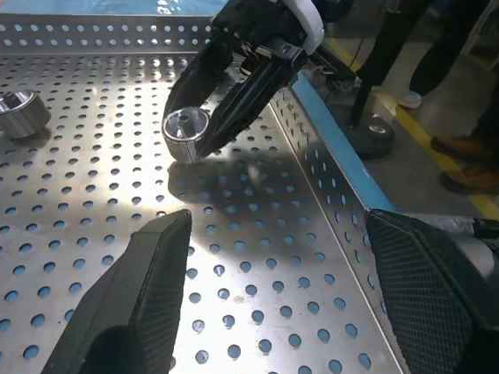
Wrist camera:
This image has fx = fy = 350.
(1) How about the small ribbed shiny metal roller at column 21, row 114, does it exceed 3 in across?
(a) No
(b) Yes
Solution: a
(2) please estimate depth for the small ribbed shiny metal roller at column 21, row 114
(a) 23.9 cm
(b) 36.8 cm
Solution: a
